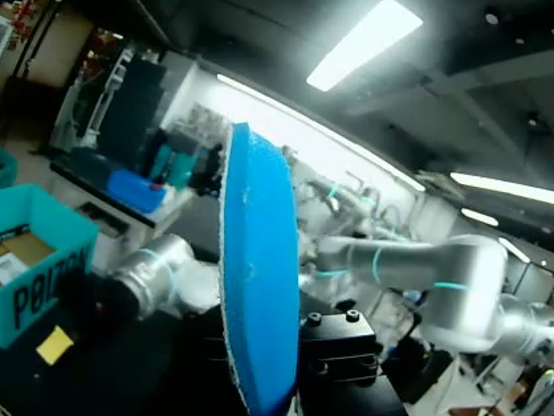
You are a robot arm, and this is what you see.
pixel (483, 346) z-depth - 318 millimetres
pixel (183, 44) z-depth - 4022 millimetres
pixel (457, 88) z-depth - 2133 millimetres
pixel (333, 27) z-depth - 2571 millimetres
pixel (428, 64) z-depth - 2305 millimetres
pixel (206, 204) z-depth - 2261 millimetres
